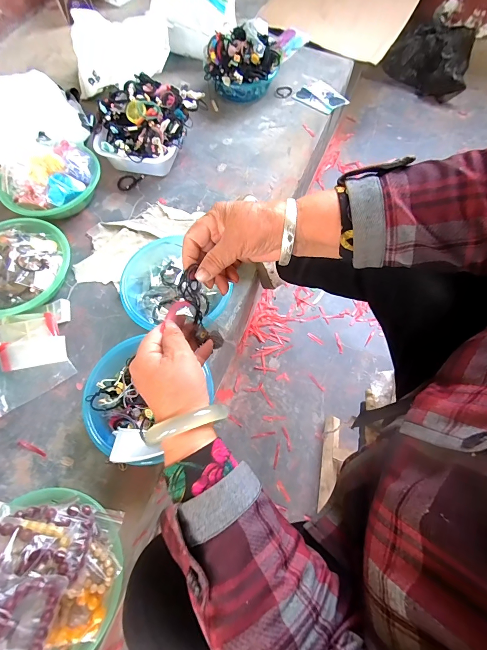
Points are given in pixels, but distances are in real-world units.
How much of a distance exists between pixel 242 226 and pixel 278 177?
65.3 centimetres

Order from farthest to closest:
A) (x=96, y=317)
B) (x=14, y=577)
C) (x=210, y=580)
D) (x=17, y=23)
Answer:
(x=17, y=23), (x=96, y=317), (x=14, y=577), (x=210, y=580)

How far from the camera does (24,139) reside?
835 millimetres

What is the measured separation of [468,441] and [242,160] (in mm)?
891

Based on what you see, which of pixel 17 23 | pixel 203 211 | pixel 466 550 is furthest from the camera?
pixel 17 23

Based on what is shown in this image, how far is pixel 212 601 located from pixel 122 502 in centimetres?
39.1

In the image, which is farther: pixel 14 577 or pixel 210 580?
pixel 14 577

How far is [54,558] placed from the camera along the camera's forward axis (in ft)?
1.35

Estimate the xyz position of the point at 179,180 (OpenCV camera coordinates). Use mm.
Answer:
(-177, -398, 847)

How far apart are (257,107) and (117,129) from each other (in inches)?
17.68

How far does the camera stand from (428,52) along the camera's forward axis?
3.921 feet

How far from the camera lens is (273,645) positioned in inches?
8.03

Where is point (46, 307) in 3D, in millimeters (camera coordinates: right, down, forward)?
(-436, -39, 679)

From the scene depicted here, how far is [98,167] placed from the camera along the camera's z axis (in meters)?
0.79

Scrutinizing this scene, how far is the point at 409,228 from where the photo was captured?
0.28m

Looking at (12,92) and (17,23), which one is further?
(17,23)

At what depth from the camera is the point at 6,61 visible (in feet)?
3.62

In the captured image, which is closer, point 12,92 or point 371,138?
point 12,92

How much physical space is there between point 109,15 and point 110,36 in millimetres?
585

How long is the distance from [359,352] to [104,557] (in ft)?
2.30

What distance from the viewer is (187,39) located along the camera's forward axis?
38.03 inches

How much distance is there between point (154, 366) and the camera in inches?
10.42

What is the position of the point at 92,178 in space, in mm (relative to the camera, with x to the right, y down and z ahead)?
(-368, -356, 748)
